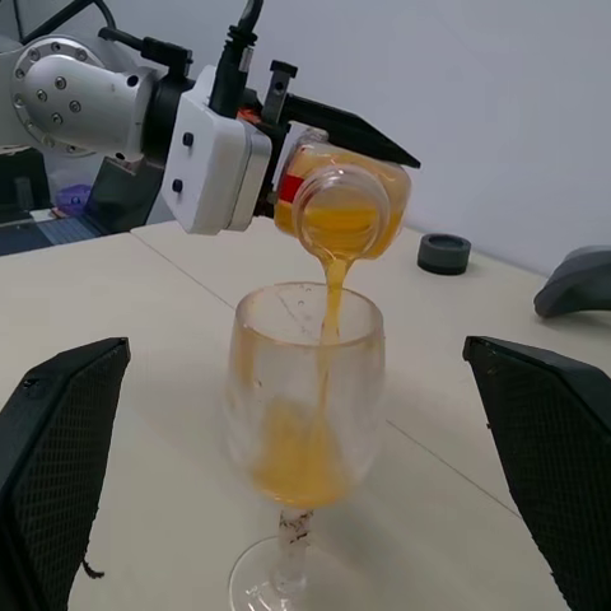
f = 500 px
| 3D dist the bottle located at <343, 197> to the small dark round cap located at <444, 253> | 0.489 metres. |
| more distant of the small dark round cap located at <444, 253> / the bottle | The small dark round cap. |
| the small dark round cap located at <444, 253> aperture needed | 0.062 metres. |
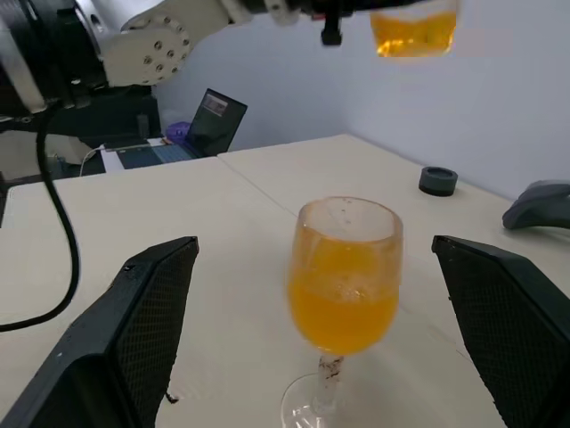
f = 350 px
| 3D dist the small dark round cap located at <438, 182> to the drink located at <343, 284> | 0.514 metres. |
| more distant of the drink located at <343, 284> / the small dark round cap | The small dark round cap. |
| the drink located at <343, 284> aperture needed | 0.065 metres. |
